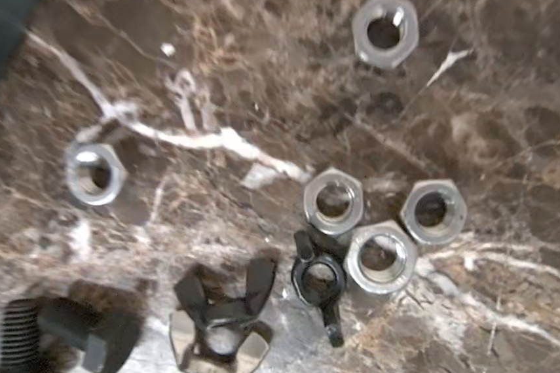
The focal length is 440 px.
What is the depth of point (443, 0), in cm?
15.4
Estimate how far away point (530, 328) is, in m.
0.16
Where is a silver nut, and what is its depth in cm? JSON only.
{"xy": [437, 233], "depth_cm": 15.3}
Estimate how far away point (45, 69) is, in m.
0.17
